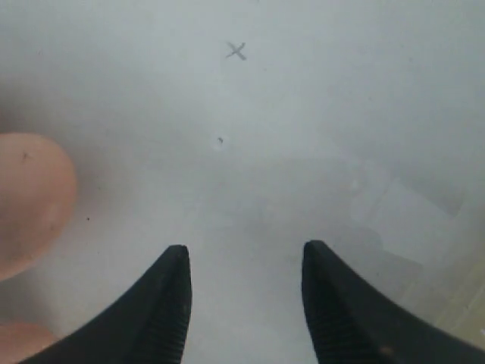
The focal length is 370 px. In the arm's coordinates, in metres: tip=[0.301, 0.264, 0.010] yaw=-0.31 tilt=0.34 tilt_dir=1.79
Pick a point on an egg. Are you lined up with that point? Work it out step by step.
Egg: pixel (30, 200)
Spot straight below the gripper: (255, 250)
Error right in the image ≈ -0.079 m
Error up in the image ≈ 0.020 m
Image right, in the arm's axes = (cos(yaw), sin(yaw)) = (cos(-0.31), sin(-0.31)) = (0.952, -0.305)
Image up, in the arm's axes = (-sin(yaw), cos(yaw)) = (0.305, 0.952)
Move = error right · image right + error up · image up = -0.079 · (0.952, -0.305) + 0.020 · (0.305, 0.952) = (-0.069, 0.043) m
New position = tip + move = (0.301, 0.264) + (-0.069, 0.043) = (0.232, 0.307) m
Length of the move = √((-0.069)² + 0.043²) = 0.081 m
Lined up (within 0.02 m)? 0.081 ≥ 0.02, so no
